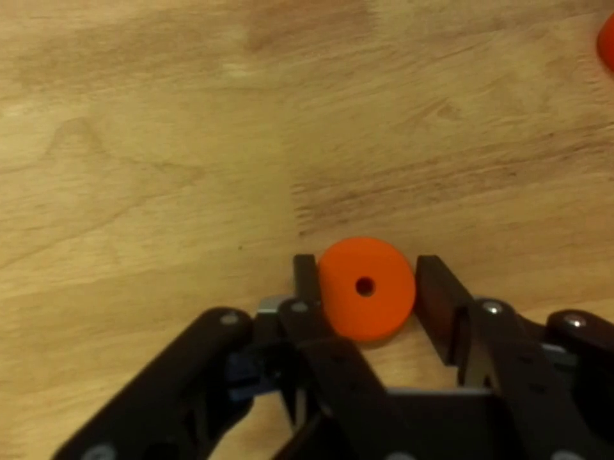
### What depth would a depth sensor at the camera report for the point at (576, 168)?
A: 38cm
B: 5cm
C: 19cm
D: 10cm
C

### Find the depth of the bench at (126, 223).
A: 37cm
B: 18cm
B

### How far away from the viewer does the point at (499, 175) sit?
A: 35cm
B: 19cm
B

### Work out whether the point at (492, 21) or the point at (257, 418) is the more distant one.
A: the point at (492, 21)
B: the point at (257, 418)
A

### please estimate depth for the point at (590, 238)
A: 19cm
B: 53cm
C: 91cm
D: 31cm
A

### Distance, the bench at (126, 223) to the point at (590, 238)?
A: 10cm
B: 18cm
B

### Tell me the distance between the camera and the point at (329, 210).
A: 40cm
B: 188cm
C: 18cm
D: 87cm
C

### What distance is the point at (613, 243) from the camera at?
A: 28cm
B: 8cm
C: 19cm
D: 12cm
C

